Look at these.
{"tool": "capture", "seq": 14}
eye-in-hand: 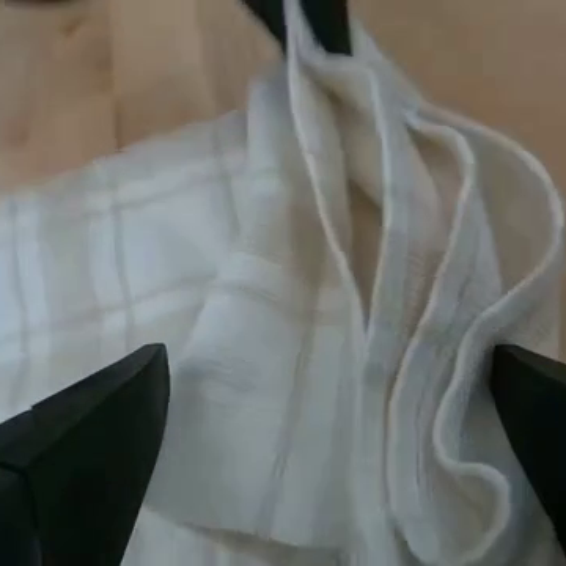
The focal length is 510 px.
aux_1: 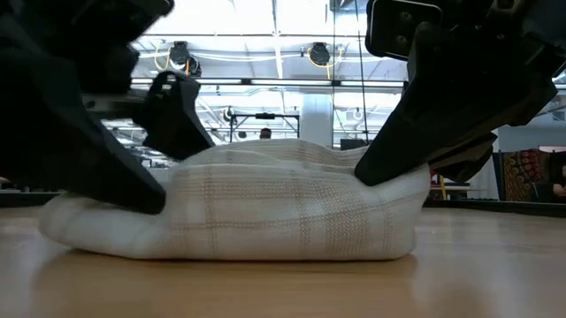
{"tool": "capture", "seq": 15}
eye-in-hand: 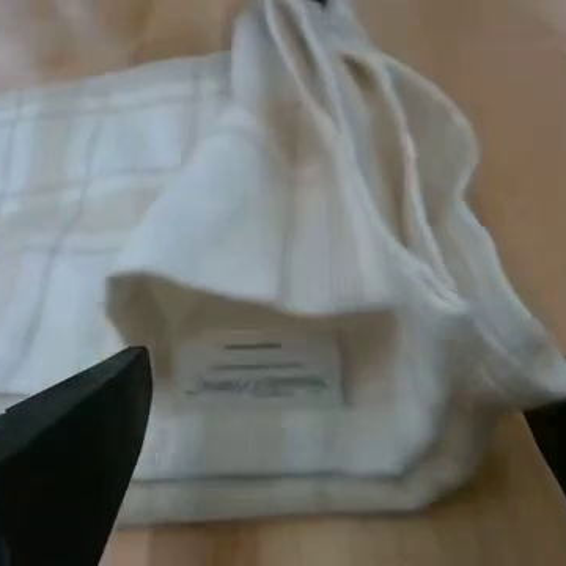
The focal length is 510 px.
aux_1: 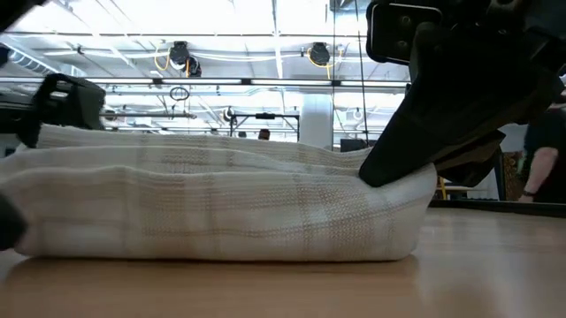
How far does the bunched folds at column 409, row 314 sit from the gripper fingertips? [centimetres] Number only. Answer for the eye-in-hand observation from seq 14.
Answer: 2.7
